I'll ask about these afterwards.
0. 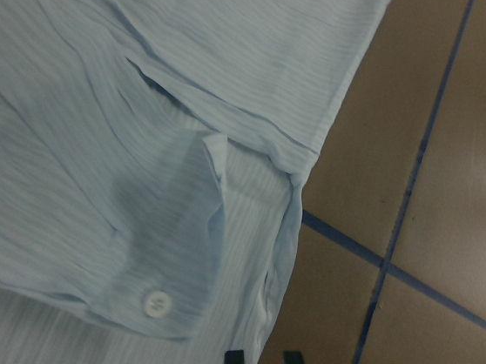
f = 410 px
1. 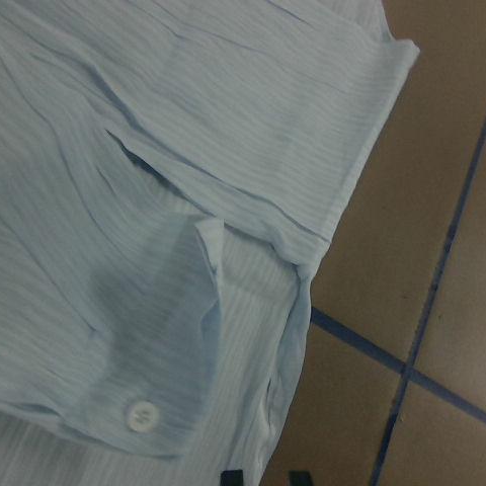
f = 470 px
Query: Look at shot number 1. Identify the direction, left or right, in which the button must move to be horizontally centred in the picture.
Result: right
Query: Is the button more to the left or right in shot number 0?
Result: left
